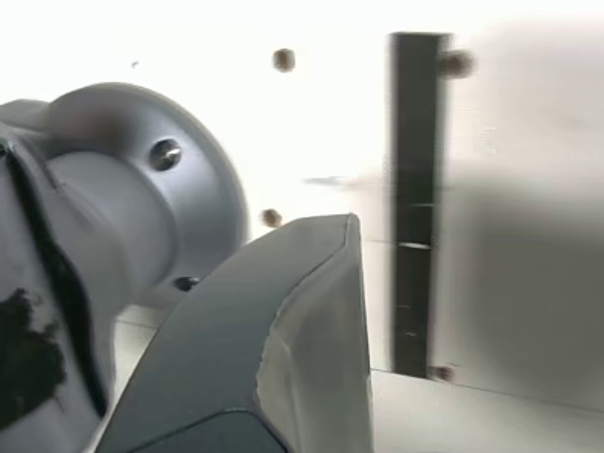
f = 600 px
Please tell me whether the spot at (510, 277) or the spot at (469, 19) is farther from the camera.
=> the spot at (510, 277)
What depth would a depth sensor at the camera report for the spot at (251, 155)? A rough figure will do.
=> 25 centimetres
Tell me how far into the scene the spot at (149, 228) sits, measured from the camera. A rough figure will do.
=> 24 centimetres
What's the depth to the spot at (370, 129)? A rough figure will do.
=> 23 centimetres
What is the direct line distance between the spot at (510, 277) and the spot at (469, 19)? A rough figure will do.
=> 10 centimetres
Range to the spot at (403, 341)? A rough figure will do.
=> 26 centimetres
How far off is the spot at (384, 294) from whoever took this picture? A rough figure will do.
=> 25 centimetres
